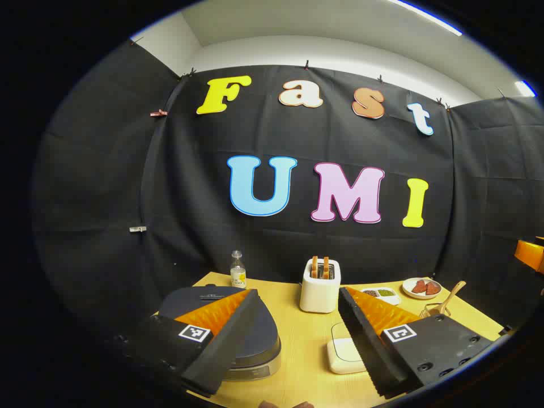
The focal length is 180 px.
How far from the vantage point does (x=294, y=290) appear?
662 millimetres

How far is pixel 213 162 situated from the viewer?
0.840 metres

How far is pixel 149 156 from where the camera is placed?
0.831 meters

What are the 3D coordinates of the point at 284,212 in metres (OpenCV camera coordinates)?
(0.055, 0.043, 0.782)

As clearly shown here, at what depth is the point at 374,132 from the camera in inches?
28.08

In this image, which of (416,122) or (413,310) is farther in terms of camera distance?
(416,122)

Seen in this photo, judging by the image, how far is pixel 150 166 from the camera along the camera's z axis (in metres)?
0.839

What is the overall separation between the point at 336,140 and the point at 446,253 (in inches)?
36.23

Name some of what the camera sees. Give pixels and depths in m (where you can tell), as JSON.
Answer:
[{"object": "small bottle", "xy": [238, 271], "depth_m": 0.651}, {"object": "dark round rice cooker", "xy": [262, 339]}, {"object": "white toaster", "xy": [320, 286], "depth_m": 0.476}, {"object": "spoon", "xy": [451, 295]}]

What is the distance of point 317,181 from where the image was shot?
0.773m

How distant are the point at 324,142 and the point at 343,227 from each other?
0.450 meters

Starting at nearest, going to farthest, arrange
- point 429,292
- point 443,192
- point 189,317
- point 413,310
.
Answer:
point 189,317
point 413,310
point 429,292
point 443,192

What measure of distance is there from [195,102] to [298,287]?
126.6cm

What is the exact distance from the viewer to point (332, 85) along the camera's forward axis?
0.757 metres

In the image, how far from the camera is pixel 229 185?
82.3cm

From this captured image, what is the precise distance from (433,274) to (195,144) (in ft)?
4.984

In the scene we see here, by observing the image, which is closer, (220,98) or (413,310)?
(413,310)

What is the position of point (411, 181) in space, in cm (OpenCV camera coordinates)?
(65.2, -13.2, 66.7)
